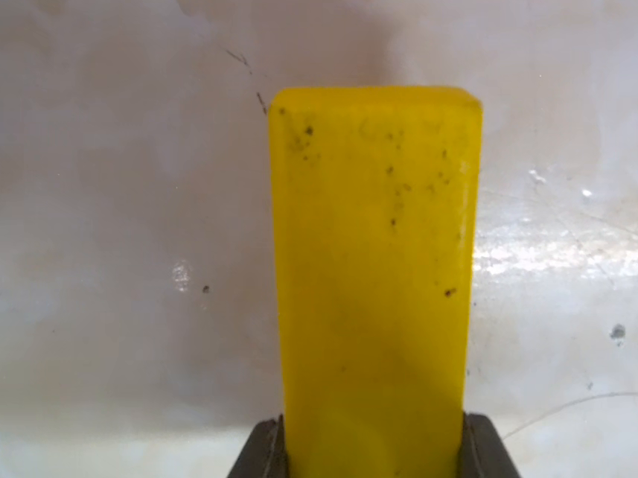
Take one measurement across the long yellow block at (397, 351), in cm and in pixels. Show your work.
True size ≈ 2.8 cm
Opposite edges: (281, 353), (464, 351)
Apparent size = sqrt((464 - 281)^2 + (353 - 351)^2) = 183 px
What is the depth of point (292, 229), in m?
0.07
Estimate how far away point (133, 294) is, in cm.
10.3
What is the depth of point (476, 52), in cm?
9.6
